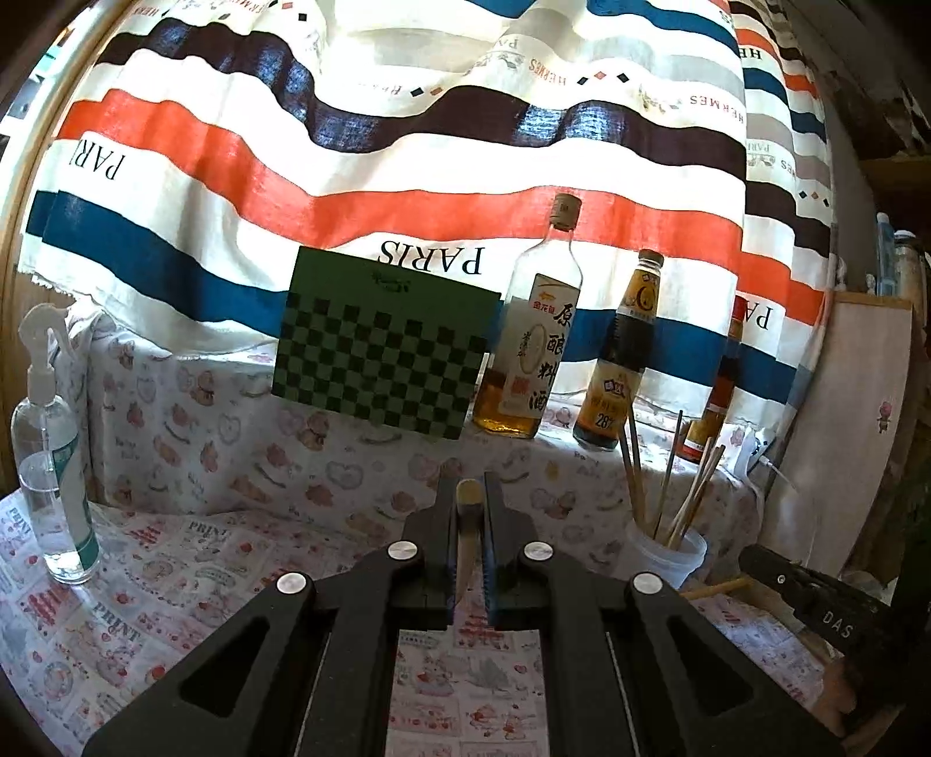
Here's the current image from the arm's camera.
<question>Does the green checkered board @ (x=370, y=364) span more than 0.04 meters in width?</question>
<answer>yes</answer>
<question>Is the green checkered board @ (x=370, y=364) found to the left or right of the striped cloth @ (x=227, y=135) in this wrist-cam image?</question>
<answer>right</answer>
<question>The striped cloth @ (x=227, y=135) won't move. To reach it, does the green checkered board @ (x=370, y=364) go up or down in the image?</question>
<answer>up</answer>
